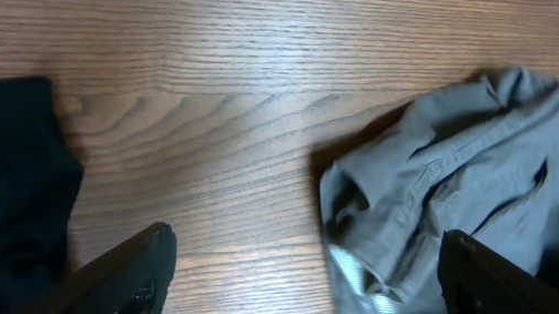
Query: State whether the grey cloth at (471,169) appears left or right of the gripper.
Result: Right
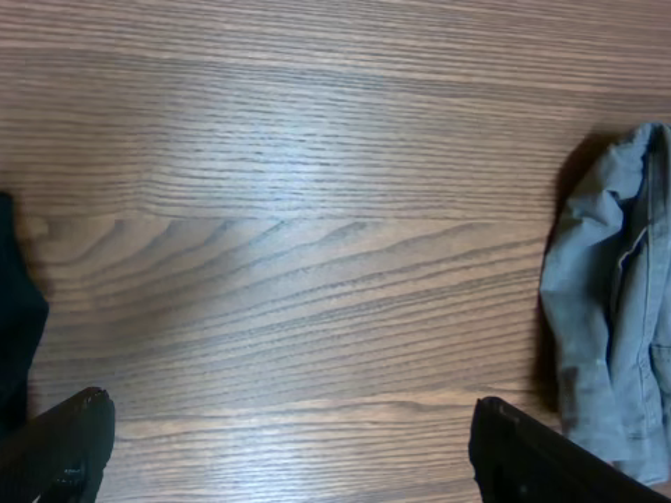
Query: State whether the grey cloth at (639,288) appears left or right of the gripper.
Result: Right
